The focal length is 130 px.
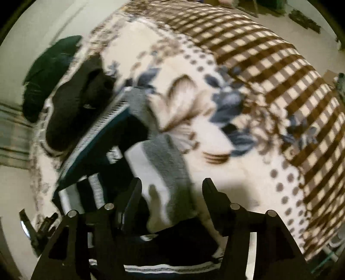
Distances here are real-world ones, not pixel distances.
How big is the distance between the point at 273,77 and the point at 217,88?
0.095m

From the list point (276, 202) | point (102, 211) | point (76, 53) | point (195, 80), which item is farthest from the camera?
point (76, 53)

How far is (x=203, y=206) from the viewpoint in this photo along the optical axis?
151mm

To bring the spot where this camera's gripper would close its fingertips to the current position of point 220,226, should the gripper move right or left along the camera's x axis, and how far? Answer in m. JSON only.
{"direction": "right", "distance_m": 0.029}

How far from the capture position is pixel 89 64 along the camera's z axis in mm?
262

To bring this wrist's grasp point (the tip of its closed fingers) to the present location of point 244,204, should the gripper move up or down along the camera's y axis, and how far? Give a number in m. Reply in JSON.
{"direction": "down", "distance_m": 0.035}

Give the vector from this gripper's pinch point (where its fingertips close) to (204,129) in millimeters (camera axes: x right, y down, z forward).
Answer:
(40, -57, 36)

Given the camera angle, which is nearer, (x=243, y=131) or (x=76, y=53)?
(x=243, y=131)

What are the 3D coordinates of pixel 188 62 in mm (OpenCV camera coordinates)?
(27, -138, 188)

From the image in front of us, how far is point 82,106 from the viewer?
0.223m

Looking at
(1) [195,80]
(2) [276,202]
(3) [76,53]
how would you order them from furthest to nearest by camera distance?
(3) [76,53] → (1) [195,80] → (2) [276,202]

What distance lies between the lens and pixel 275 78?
0.129m

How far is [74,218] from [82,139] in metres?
0.261

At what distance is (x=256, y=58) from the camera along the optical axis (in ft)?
0.464

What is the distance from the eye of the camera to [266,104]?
13.4 cm

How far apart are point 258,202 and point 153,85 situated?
0.233m

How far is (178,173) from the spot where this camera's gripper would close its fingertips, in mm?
34

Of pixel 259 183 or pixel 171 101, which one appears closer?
pixel 259 183

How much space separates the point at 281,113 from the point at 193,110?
12.5 centimetres

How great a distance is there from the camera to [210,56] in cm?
17.3

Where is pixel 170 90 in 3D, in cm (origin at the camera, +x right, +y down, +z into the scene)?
(-0.4, -8.5, 19.4)

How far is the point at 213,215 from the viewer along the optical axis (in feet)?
0.251

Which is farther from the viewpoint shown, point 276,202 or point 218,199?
point 276,202

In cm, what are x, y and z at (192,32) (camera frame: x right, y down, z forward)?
(4.1, -23.2, 19.5)

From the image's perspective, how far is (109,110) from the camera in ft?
0.748

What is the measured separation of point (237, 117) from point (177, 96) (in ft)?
0.304

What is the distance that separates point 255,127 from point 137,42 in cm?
34.6
